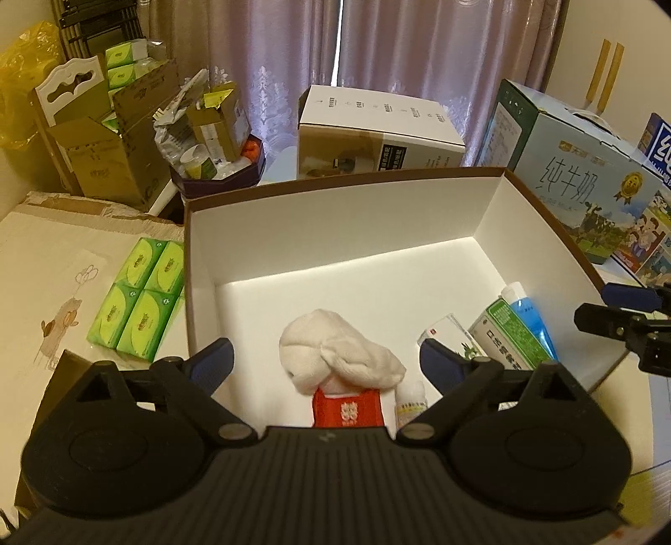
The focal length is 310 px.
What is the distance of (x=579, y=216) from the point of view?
0.33 metres

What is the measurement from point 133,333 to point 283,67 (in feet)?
3.92

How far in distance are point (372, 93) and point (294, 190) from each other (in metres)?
0.21

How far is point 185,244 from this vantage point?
208 millimetres

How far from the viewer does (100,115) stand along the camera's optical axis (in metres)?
0.79

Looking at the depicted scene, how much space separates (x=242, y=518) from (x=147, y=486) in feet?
0.06

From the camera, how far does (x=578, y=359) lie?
23.7 cm

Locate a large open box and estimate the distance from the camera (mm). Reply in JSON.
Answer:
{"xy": [344, 234], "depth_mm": 316}

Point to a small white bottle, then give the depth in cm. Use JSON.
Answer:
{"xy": [411, 404], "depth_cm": 23.0}

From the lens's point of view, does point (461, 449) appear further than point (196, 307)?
No

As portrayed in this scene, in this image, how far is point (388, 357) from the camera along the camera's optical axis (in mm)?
238

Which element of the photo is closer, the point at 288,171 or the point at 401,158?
the point at 401,158

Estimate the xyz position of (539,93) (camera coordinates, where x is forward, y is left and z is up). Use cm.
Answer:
(30.1, -28.6, 23.2)

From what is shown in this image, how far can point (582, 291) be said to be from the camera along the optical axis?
0.23m

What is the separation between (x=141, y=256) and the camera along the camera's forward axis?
0.57 m

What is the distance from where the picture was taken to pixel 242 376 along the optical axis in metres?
0.26

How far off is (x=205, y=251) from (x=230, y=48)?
127.7 centimetres

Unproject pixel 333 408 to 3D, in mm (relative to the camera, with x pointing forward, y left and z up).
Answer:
(222, -4, -109)

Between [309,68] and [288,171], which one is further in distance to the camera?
[309,68]

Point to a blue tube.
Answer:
(530,320)
